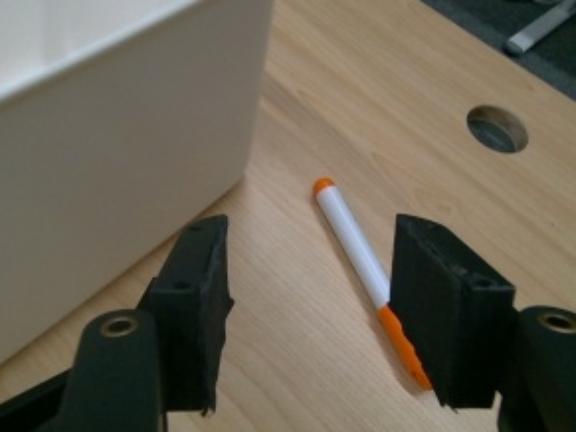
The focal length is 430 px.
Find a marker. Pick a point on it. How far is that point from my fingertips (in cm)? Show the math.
Where the fingertips would meet: pixel (308, 243), depth ≈ 11.2 cm
Marker: pixel (325, 193), depth ≈ 26.7 cm
Forward = object depth − fingertip depth = 26.7 − 11.2 = 15.5 cm
Right of the fingertips ≈ 2.3 cm
Down from the fingertips ≈ -2.2 cm
Total distance = √(forward² + right² + down²) = √(15.5² + 2.3² + (-2.2)²) = 15.8 cm
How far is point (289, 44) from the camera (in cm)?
35.2
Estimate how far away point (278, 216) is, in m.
0.270
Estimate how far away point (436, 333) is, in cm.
8.0
